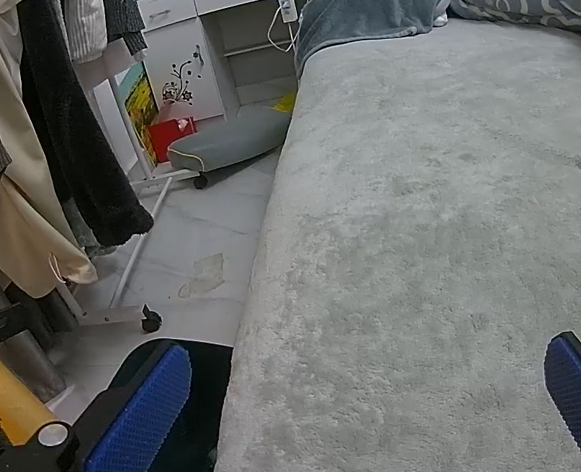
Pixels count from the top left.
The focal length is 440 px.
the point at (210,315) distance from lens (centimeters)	100.2
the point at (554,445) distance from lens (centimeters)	19.1
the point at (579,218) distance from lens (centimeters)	32.7
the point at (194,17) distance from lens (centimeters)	158.8
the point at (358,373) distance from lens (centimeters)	27.5
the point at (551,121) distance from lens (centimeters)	48.1
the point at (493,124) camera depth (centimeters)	50.2
